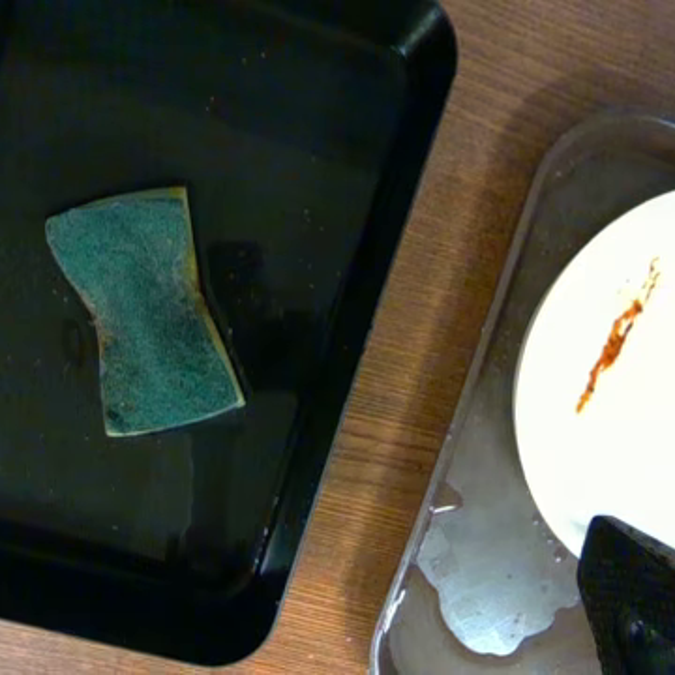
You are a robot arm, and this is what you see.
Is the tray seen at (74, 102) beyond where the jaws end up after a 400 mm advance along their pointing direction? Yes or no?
No

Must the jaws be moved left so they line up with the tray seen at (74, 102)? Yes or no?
Yes

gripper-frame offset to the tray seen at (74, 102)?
88 mm to the left, then 50 mm up, then 198 mm forward

